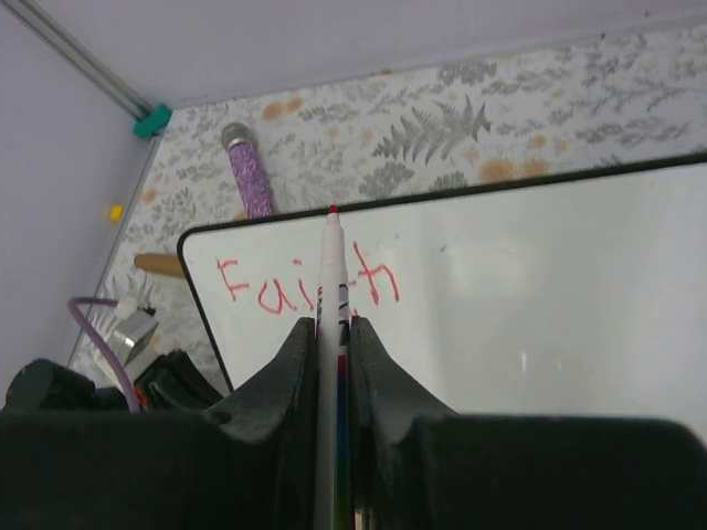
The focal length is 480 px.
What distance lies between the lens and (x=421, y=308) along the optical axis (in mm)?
339

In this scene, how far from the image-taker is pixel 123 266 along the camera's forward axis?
76.2cm

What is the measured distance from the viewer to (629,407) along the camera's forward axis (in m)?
0.318

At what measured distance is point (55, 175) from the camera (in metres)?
0.779

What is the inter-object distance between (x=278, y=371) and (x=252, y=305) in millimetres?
302

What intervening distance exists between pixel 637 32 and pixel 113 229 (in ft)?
2.840

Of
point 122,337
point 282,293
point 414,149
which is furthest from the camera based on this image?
point 414,149

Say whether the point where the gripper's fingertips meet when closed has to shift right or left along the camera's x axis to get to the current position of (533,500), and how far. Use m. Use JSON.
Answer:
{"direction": "right", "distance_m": 0.018}

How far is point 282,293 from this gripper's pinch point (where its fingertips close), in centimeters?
23.4

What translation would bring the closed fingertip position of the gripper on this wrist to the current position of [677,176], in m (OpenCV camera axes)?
(0.176, -0.067, 0.107)

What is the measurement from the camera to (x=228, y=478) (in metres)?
0.044

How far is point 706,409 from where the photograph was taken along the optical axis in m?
0.301

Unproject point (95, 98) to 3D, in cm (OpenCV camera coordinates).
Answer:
(-46.3, -29.8, 83.7)

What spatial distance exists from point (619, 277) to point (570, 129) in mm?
323

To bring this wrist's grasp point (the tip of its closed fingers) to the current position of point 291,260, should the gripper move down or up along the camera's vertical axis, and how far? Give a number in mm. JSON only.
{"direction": "up", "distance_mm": 24}

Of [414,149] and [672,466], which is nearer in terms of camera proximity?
[672,466]

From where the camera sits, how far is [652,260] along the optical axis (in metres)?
0.277

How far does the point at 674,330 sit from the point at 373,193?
1.299 ft

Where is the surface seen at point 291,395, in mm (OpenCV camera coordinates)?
(-11, 23, 85)

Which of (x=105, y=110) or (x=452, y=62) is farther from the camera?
(x=105, y=110)

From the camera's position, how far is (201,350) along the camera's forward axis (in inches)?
24.79

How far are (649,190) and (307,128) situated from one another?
0.539 meters

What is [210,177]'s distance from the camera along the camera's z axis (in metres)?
0.766

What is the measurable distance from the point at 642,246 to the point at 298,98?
59.9cm

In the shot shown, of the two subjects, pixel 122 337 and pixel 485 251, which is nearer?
pixel 485 251

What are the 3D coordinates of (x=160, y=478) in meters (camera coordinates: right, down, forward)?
(-0.013, 0.014, 0.031)

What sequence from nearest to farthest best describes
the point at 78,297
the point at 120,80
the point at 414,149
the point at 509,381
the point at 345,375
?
1. the point at 345,375
2. the point at 509,381
3. the point at 414,149
4. the point at 78,297
5. the point at 120,80
